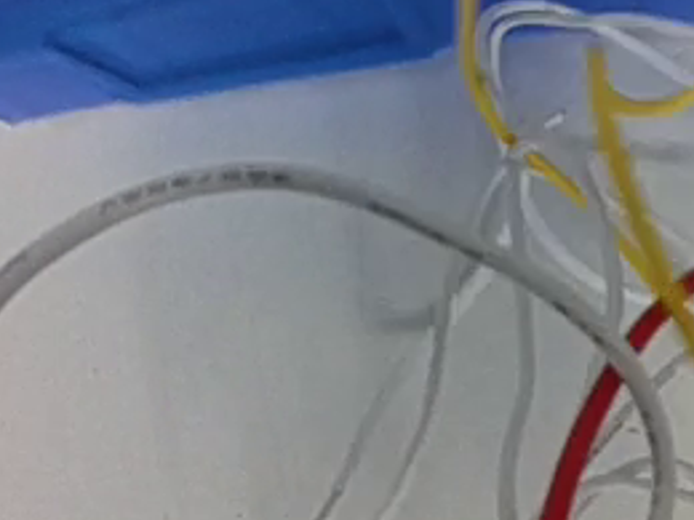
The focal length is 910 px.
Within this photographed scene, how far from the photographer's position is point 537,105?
18.9 centimetres

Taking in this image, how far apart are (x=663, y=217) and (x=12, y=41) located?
0.14m

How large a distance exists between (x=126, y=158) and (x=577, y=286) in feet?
0.39

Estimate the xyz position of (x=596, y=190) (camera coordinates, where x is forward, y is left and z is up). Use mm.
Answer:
(181, -51, 14)

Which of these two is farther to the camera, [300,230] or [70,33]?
[300,230]

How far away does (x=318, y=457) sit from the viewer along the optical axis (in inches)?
7.72

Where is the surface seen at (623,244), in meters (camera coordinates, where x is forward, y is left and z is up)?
(0.177, -0.055, 0.003)

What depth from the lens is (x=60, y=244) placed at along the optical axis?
23.3 centimetres

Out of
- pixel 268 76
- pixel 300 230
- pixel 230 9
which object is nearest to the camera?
pixel 230 9

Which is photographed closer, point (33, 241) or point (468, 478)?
point (468, 478)

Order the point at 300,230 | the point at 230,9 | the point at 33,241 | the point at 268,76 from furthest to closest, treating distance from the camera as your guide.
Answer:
the point at 33,241 → the point at 300,230 → the point at 268,76 → the point at 230,9

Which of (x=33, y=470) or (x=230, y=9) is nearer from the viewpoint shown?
(x=230, y=9)

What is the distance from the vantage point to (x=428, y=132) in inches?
7.85

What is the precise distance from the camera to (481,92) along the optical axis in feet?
0.63

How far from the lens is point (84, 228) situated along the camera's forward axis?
9.10 inches

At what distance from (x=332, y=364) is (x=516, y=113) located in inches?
2.66

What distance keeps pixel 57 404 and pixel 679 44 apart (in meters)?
0.17

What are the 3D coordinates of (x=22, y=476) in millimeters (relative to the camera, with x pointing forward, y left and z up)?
(226, 87, -56)

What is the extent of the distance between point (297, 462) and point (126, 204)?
0.259ft

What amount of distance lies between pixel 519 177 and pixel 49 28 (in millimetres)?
102

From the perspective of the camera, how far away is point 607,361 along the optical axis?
0.556 feet

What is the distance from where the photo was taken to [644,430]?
16.4cm

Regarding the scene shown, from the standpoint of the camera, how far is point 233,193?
21.6cm
